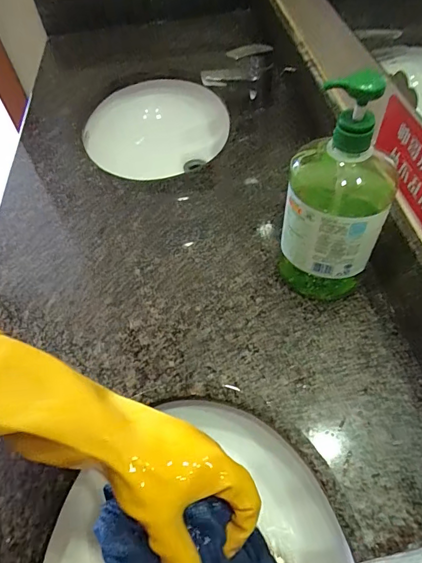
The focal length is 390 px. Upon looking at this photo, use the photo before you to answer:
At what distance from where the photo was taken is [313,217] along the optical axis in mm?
426

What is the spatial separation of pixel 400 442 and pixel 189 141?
846mm

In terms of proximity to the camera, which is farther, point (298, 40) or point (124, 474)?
point (298, 40)

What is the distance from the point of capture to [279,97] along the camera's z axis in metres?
0.83

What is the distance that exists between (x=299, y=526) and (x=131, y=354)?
301mm

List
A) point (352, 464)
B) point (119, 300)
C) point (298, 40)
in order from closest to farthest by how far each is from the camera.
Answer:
point (352, 464), point (119, 300), point (298, 40)

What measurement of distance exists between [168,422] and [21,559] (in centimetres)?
22.8

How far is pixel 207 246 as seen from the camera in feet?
1.98

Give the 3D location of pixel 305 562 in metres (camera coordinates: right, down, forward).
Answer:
(0.115, 0.343, 0.478)

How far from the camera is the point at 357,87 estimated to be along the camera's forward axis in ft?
1.11

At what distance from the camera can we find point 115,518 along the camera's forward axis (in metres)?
0.33

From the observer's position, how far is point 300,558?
48.0 centimetres

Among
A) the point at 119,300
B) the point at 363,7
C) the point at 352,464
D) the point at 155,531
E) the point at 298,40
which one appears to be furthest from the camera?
the point at 363,7

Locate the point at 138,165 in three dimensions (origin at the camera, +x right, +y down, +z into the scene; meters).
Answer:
(-0.188, -0.300, 0.999)

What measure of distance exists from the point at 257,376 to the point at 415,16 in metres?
1.23

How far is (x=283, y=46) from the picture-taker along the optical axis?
728 millimetres

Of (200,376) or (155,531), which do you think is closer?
(155,531)

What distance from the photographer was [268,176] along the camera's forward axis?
692mm

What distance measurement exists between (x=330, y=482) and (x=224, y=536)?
0.17m

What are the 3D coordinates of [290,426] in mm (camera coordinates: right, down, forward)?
(89, 163, 438)

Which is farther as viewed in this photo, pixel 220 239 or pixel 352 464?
pixel 220 239

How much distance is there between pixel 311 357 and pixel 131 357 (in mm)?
229

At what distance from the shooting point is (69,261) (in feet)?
1.96
